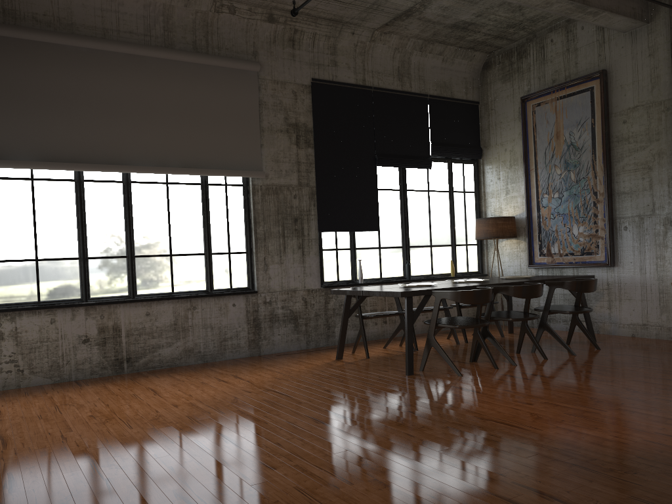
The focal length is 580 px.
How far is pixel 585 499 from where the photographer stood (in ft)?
10.6

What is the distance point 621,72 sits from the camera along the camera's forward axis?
29.6 ft

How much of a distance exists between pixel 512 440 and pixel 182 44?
7.03m

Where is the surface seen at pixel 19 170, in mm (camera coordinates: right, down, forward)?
(-4019, -1267, 7382)

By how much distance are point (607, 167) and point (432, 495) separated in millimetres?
7466

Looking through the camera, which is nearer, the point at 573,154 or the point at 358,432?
the point at 358,432

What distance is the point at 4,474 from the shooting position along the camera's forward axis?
4115 mm

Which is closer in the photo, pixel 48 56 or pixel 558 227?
pixel 48 56

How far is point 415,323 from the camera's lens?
1058cm

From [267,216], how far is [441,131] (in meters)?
4.04

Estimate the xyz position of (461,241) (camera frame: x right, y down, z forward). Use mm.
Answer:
(2435, -576, 11329)

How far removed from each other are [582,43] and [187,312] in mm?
7646

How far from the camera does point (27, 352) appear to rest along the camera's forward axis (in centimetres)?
732

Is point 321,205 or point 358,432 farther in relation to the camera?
point 321,205

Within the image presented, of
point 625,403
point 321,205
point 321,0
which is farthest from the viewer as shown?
point 321,205

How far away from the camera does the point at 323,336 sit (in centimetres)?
957

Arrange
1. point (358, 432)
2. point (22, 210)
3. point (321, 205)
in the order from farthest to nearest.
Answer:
point (321, 205), point (22, 210), point (358, 432)

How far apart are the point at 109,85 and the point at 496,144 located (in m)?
7.02

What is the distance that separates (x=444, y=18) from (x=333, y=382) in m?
6.35

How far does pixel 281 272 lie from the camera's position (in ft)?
30.1

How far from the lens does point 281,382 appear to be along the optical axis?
22.4 ft

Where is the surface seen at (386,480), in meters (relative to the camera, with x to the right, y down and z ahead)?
(0.32, 1.32, 3.65)

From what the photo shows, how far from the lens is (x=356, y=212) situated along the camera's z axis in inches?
392
